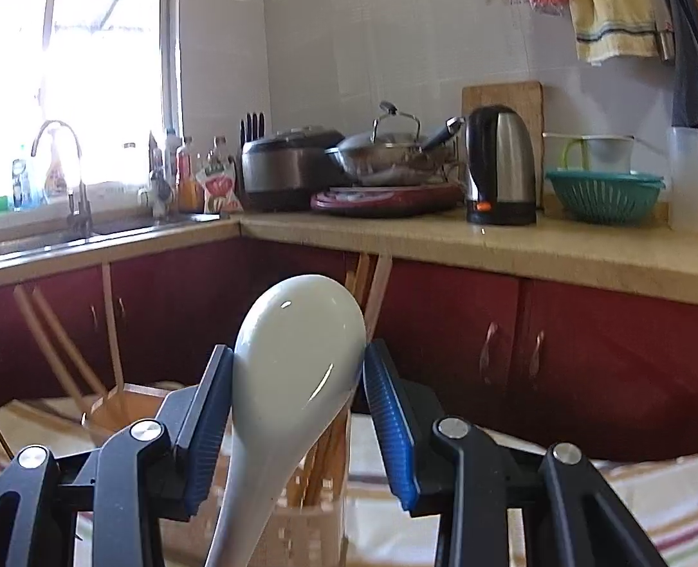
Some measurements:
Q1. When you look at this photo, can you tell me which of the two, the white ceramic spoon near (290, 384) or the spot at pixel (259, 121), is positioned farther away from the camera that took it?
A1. The spot at pixel (259, 121) is further away.

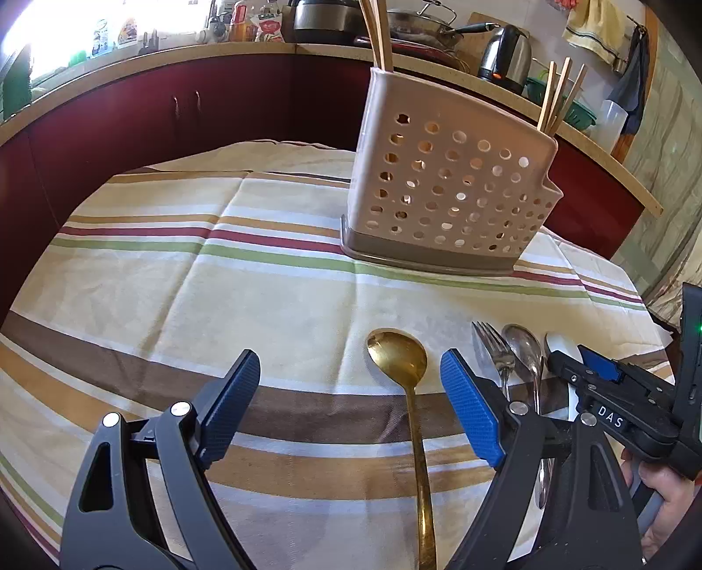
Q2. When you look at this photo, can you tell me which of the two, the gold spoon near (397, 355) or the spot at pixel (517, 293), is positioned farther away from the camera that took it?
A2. The spot at pixel (517, 293) is further away.

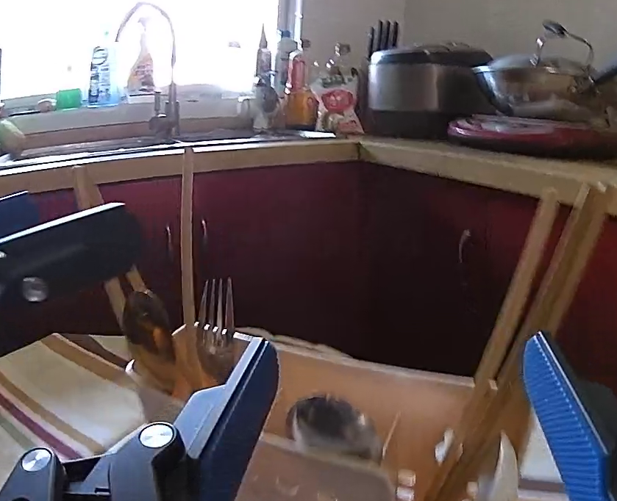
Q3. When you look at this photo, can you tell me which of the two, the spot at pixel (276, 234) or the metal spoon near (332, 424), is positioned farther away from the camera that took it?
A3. The spot at pixel (276, 234) is further away.

